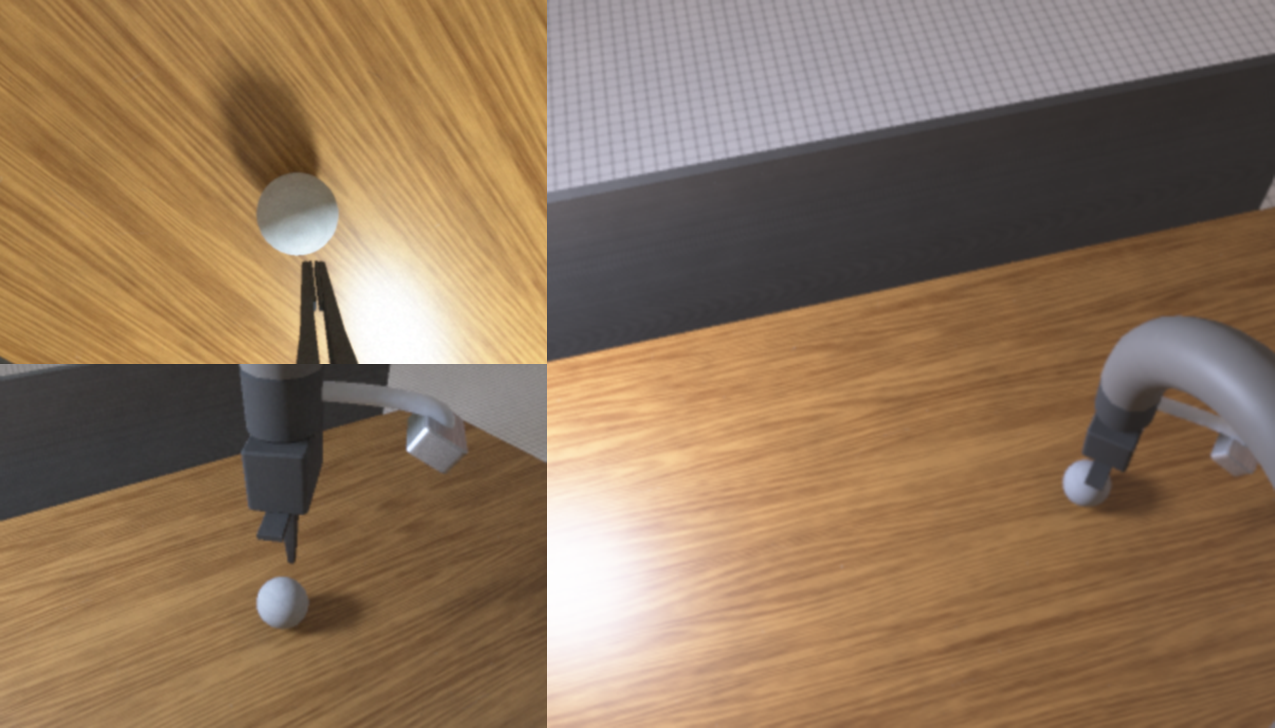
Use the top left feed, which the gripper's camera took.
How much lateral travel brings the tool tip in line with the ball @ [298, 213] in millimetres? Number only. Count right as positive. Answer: -6
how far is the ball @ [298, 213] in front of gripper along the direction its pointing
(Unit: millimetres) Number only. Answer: 47
